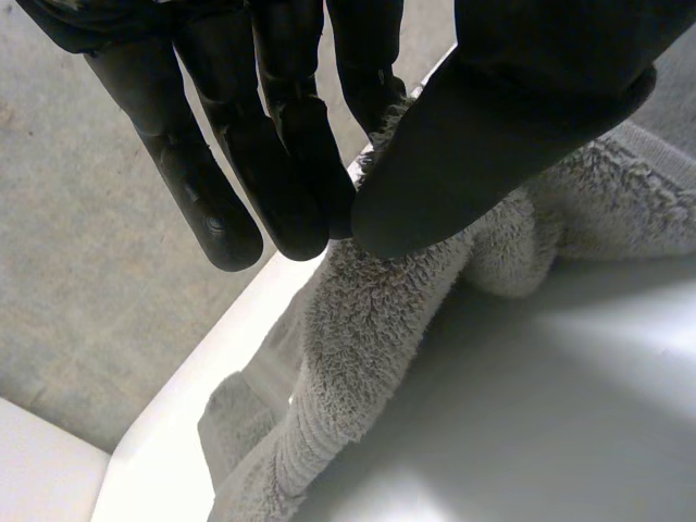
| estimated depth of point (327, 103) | 73.8 centimetres. |
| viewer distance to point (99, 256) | 64.5 centimetres. |
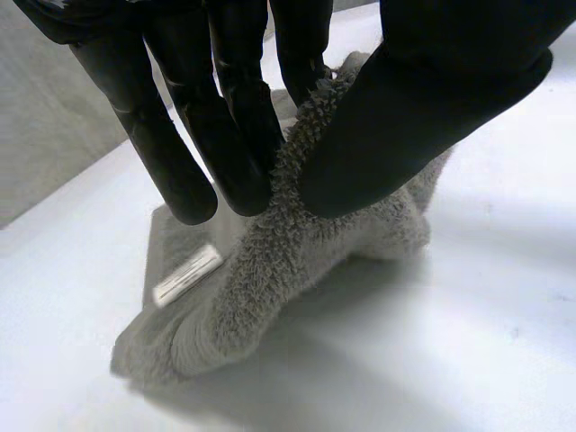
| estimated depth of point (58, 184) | 68.4 centimetres. |
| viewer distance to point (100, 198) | 57.4 centimetres. |
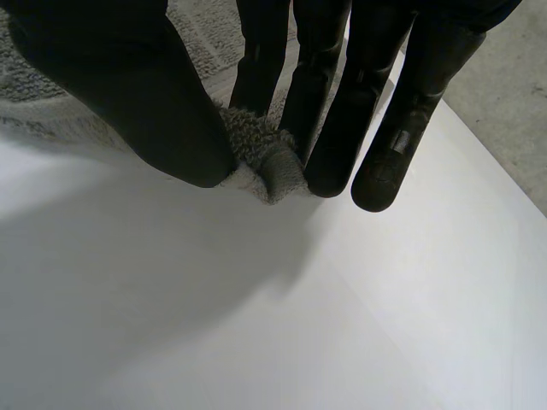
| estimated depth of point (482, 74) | 56.3 centimetres. |
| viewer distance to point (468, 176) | 46.9 centimetres. |
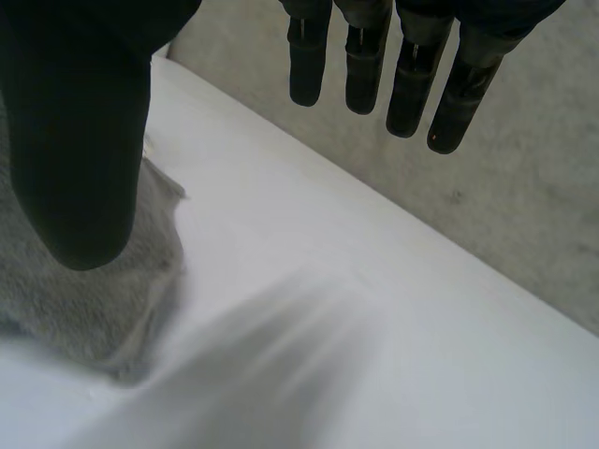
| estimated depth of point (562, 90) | 55.6 centimetres. |
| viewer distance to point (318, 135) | 78.0 centimetres. |
